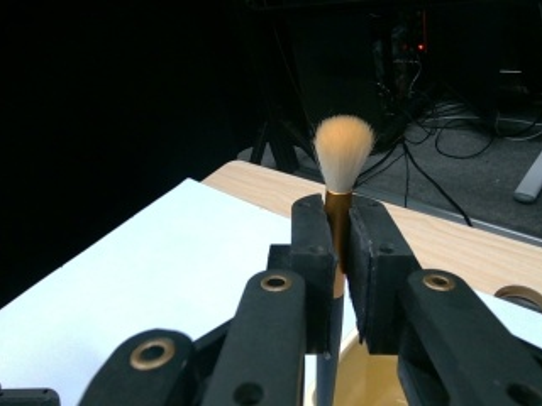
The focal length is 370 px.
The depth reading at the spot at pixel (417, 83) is 1858 mm.
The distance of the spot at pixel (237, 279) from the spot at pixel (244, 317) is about 398 mm.
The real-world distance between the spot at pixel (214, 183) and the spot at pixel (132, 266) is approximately 216 mm.
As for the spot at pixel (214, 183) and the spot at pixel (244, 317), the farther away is the spot at pixel (214, 183).
